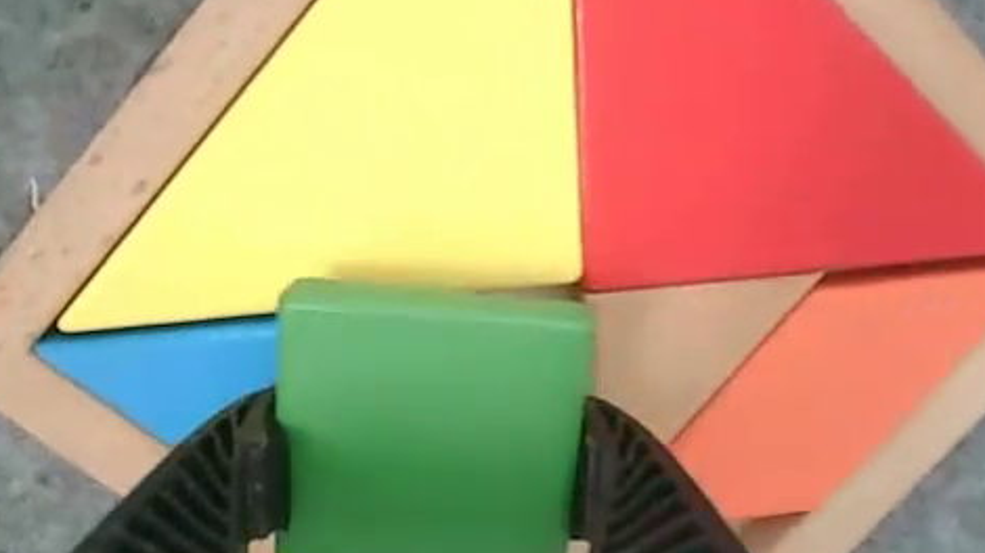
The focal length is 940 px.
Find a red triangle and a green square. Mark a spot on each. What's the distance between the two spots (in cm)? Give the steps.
Red triangle: at (736, 89), depth ~ 12.5 cm
Green square: at (432, 405), depth ~ 11.3 cm
Gap in the image plane ~ 5.7 cm
Depth gap = 12.5 - 11.3 = 1.2 cm
Straight-line distance = sqrt(gap in the image plane**2 + depth gap**2) = sqrt(5.7**2 + 1.2**2) = 5.8 cm
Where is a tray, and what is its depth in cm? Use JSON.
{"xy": [204, 89], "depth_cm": 11.9}
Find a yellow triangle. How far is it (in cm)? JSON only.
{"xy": [382, 109], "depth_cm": 12.2}
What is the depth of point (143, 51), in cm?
12.3
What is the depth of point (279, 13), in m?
0.12
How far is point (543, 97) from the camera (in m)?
0.12
